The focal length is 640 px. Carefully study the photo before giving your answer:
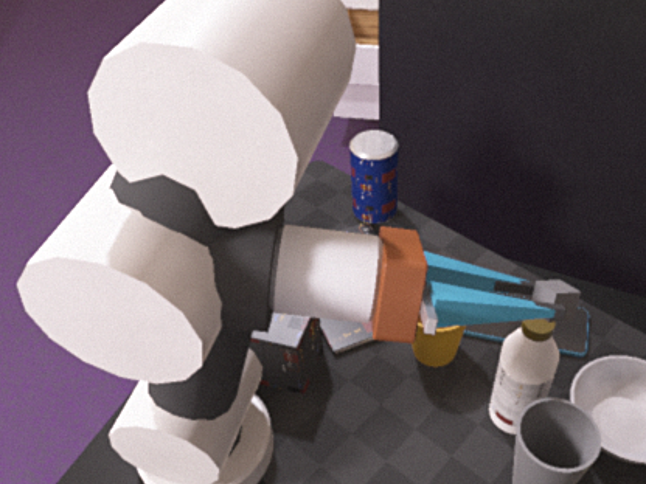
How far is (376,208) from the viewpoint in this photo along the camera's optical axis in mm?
908

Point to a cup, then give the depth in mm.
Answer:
[555,445], 612 mm

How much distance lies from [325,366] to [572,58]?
64.6 cm

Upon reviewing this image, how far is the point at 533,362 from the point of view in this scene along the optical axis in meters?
0.590

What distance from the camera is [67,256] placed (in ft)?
1.066

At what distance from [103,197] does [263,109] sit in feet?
0.393

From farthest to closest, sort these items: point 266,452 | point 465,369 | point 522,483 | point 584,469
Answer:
point 465,369
point 266,452
point 522,483
point 584,469

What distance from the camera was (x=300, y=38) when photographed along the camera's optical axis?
322mm

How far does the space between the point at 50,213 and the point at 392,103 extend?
1.242 m

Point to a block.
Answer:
(558,297)

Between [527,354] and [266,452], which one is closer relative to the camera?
[527,354]

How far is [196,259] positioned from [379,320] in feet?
0.353

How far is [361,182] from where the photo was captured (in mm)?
885

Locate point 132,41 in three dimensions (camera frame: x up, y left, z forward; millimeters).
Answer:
(89, 84, 295)

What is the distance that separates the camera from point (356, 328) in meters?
0.781

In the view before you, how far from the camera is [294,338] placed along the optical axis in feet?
2.220

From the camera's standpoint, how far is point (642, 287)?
1.225m

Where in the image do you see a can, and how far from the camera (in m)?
[375,176], 0.869 m

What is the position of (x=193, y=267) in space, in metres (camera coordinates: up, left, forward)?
(-0.014, 0.068, 0.345)

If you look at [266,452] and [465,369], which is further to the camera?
[465,369]
